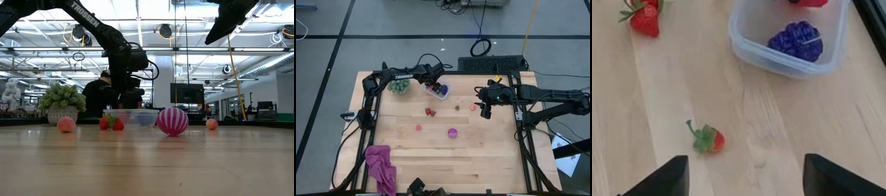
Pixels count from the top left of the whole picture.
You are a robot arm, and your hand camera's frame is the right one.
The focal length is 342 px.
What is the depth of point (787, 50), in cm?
36.2
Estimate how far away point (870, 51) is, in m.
0.429
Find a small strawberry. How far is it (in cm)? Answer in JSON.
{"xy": [708, 139], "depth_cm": 33.3}
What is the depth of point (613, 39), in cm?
37.5
